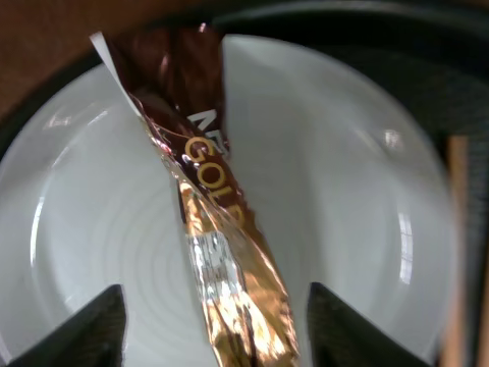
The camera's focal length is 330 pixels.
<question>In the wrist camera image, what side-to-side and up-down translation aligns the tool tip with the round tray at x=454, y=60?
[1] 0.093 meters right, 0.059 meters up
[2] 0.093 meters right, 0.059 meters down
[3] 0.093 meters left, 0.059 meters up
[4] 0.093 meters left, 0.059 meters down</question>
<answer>1</answer>
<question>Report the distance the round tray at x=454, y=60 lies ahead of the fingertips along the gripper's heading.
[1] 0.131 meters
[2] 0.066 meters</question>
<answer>2</answer>
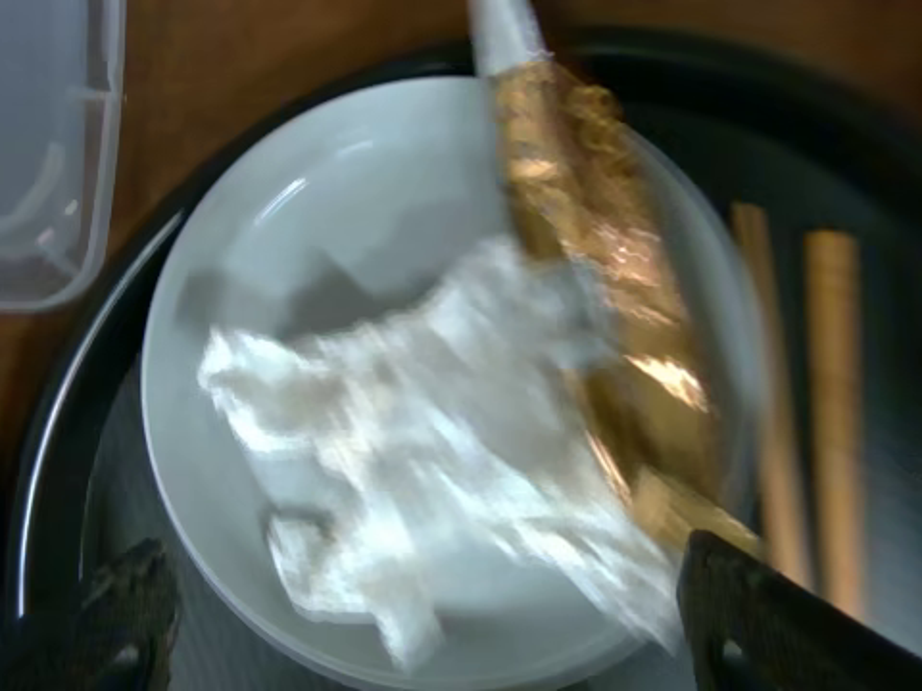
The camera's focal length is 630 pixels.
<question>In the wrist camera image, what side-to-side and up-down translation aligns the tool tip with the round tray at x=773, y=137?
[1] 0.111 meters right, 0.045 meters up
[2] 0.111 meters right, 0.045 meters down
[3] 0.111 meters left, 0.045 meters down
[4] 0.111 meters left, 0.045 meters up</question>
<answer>1</answer>
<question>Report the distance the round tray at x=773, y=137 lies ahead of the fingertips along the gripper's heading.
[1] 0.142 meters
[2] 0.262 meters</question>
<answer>1</answer>
